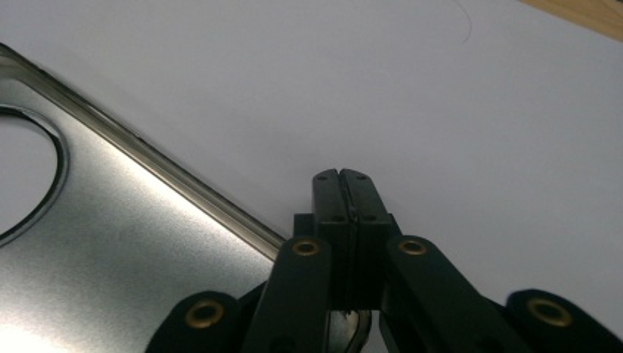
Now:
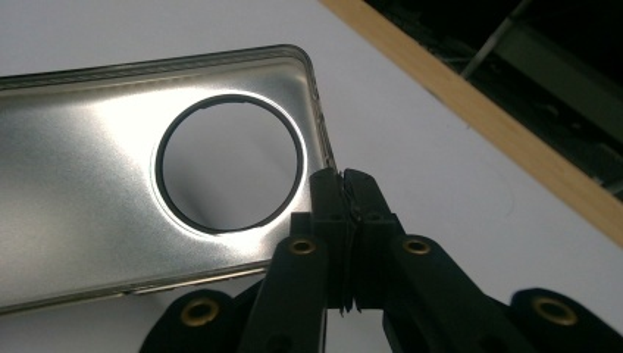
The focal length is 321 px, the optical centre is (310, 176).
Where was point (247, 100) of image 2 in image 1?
out of view
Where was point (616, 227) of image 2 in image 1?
[608, 26]
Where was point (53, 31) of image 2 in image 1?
out of view
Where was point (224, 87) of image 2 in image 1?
out of view
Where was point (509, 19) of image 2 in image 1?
out of view
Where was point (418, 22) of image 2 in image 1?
out of view
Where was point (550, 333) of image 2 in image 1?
on the gripper
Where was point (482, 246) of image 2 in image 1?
[435, 86]
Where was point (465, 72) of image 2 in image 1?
out of view
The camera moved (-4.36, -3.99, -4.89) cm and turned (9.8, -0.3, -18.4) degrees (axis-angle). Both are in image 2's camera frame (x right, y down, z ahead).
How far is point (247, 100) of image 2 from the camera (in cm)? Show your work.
Same point in image 1: out of view, so can't triangulate
Depth: about 14.6 cm
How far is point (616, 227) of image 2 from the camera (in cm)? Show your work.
Same point in image 1: (608, 26)
Lens distortion: small
With the camera's turn undone = (608, 26) rotated by (-9.8, 0.3, 18.4) degrees = (622, 183)
Disparity in y = 183 - 227 = -44 px
Pixels from centre = 183 - 176 = 7 px
Depth = (focal length * move down - pixels from centre * move ahead) / disparity = (321 * (-3.99) - 7 * (-4.89)) / (-44) = (-1280.79 - (-34.23)) / (-44) = -1246.56 / (-44) = 28.3 cm
